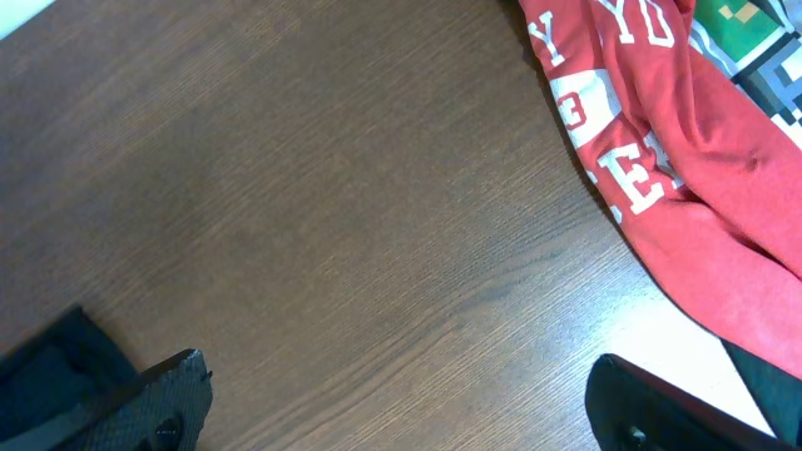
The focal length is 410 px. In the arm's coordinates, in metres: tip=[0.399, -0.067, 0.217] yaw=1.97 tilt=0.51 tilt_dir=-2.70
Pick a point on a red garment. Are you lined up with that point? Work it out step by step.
Red garment: at (711, 219)
Spot straight below the gripper: (406, 292)
Error right in the picture ≈ 0.224 m
Error up in the picture ≈ 0.055 m
Picture right, in the arm's axes = (cos(yaw), sin(yaw)) = (cos(1.97), sin(1.97)) = (-0.389, 0.921)
Picture up, in the arm's axes = (-sin(yaw), cos(yaw)) = (-0.921, -0.389)
Move = error right × picture right + error up × picture up = 0.224 × (-0.389, 0.921) + 0.055 × (-0.921, -0.389) = (-0.138, 0.185) m
Goal = tip + move = (0.399, -0.067) + (-0.138, 0.185) = (0.261, 0.118) m
Length of the move = √((-0.138)² + 0.185²) = 0.231 m
Lined up (within 0.02 m)? 0.231 ≥ 0.02, so no
